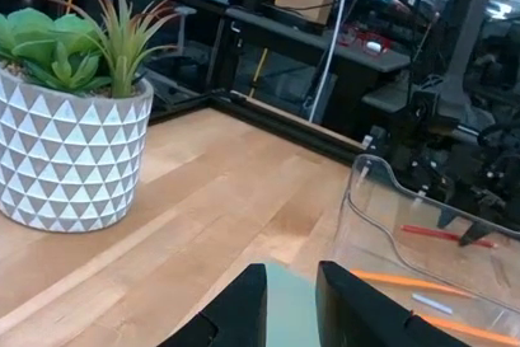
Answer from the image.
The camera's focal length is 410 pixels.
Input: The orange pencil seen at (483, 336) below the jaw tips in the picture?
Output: Yes.
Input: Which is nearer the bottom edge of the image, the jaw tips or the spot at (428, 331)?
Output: The spot at (428, 331) is nearer the bottom of the image than the jaw tips.
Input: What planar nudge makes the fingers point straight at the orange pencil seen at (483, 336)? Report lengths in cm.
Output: Jog 21.7 cm to the right and 19.4 cm down.
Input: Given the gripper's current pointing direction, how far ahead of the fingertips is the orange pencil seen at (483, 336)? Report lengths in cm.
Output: 24.0 cm ahead.
